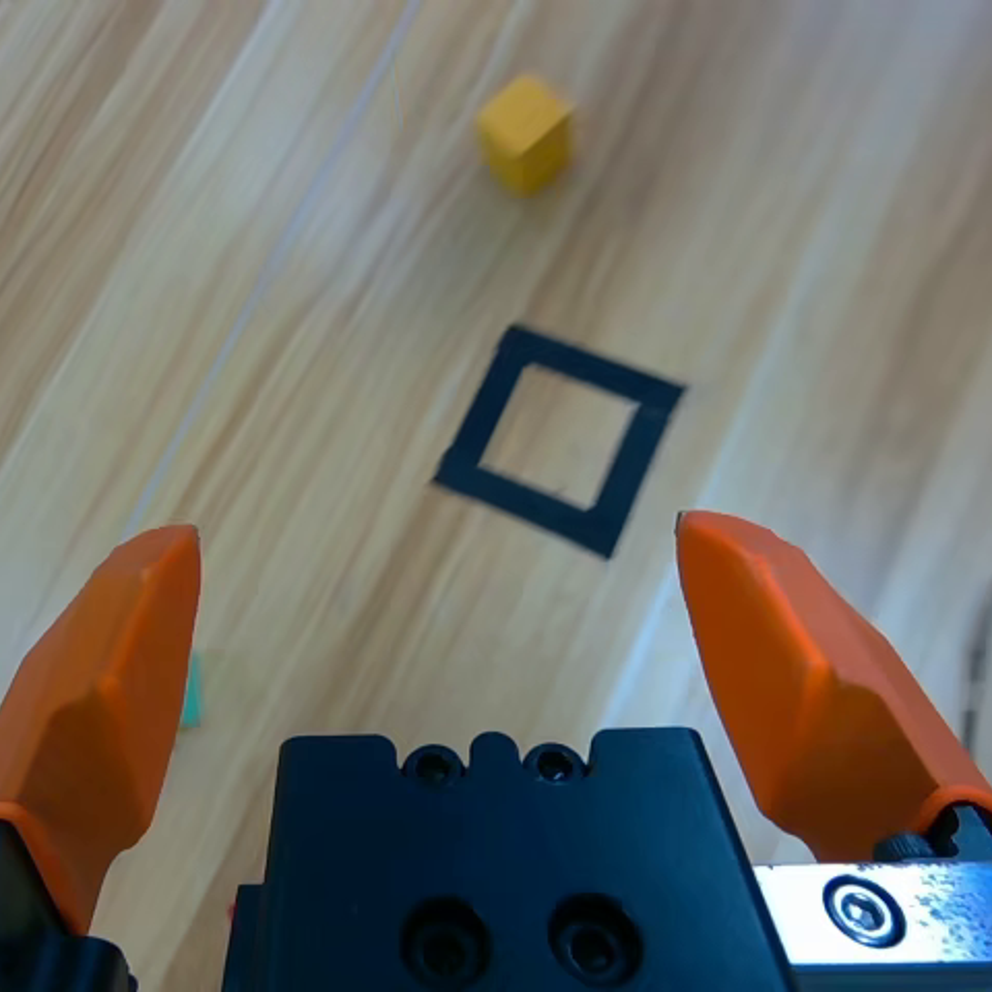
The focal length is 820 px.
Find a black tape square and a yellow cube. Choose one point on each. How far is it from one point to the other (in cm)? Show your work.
Black tape square: at (480, 408), depth ≈ 44.7 cm
Yellow cube: at (523, 133), depth ≈ 43.5 cm
Difference across the image ≈ 14.9 cm
Depth difference = 44.7 - 43.5 = 1.2 cm
Total distance = √(difference across the image² + depth difference²) = √(14.9² + 1.2²) = 14.9 cm
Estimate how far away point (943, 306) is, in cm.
40.2
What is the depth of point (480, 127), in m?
0.45
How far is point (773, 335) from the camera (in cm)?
41.9
